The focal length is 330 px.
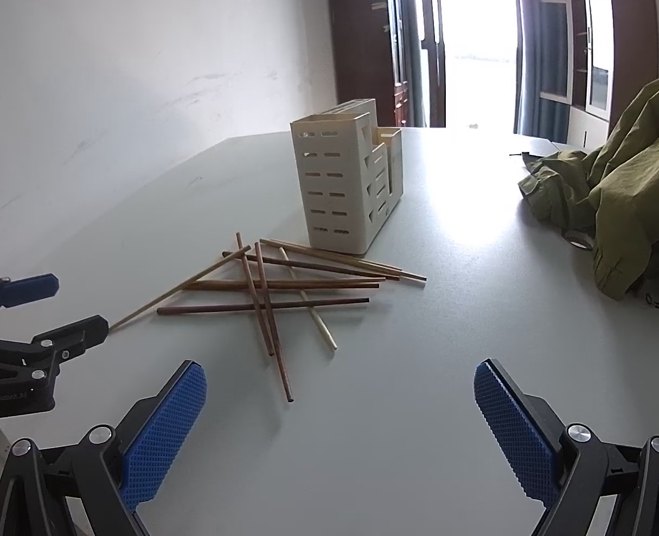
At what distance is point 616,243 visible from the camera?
0.25 meters

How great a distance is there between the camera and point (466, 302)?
30.6cm

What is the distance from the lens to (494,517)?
142 mm

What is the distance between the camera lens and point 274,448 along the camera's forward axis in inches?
8.24

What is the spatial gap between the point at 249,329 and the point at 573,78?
304.1cm

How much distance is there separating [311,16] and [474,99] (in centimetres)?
190.6

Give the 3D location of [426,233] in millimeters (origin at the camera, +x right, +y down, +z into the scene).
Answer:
(126, -46, 422)

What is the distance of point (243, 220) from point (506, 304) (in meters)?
0.40

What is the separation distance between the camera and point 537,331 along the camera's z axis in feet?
0.85

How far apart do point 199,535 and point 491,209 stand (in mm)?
523

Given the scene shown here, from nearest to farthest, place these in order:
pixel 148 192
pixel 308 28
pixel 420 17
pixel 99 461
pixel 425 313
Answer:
pixel 99 461
pixel 425 313
pixel 148 192
pixel 308 28
pixel 420 17

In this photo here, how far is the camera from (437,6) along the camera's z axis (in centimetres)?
230.8

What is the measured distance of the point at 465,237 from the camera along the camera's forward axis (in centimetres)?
40.2

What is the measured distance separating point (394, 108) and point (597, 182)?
6.640 feet

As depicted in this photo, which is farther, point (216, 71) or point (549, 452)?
point (216, 71)

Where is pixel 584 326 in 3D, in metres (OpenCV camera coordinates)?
(0.246, 0.056, 0.250)

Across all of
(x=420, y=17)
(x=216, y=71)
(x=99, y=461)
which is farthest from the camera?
(x=420, y=17)

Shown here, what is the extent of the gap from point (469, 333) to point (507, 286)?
0.285ft

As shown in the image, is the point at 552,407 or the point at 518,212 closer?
the point at 552,407

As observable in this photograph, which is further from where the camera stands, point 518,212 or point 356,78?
point 356,78

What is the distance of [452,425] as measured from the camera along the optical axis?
205 millimetres

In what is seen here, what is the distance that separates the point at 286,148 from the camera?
34.59 inches

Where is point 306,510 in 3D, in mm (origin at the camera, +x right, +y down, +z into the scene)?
(-17, 151, 169)
